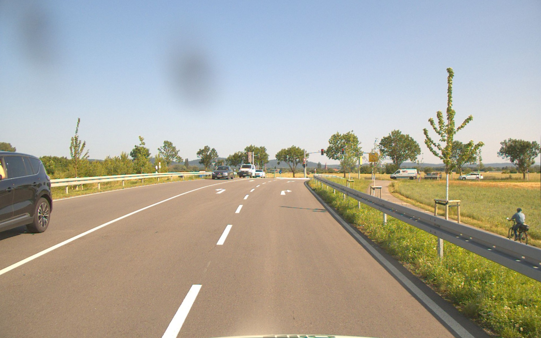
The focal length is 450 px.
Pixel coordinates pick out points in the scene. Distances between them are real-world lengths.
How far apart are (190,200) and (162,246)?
10936 mm

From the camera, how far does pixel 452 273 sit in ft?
20.1

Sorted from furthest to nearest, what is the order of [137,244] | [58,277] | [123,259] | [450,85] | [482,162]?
[482,162]
[450,85]
[137,244]
[123,259]
[58,277]

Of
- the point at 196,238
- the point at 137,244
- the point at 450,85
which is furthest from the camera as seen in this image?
the point at 450,85

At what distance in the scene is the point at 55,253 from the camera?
25.0 ft

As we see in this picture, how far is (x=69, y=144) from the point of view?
3149 centimetres

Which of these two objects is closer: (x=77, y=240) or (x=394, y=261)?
(x=394, y=261)

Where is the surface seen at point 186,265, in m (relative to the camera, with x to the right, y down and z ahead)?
(-1.37, 1.46, 7.02)

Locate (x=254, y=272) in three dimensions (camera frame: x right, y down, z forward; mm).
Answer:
(-300, 1472, 6637)

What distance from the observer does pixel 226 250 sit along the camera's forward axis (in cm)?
824

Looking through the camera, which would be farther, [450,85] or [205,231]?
[450,85]

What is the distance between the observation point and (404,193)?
2195 inches

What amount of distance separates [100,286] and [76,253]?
238 centimetres

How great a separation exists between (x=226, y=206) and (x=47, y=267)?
1021cm

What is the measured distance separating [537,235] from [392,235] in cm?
1868

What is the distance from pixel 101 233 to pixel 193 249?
9.29 feet

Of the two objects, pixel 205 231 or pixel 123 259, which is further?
pixel 205 231

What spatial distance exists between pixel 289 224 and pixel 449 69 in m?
7.51

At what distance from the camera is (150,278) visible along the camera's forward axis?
612 centimetres

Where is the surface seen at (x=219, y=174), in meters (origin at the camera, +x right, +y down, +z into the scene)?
(-6.06, 0.87, 49.95)

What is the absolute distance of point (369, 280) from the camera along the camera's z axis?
6.37m

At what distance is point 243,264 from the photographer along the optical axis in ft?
23.4

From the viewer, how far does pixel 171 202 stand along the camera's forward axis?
59.4 ft
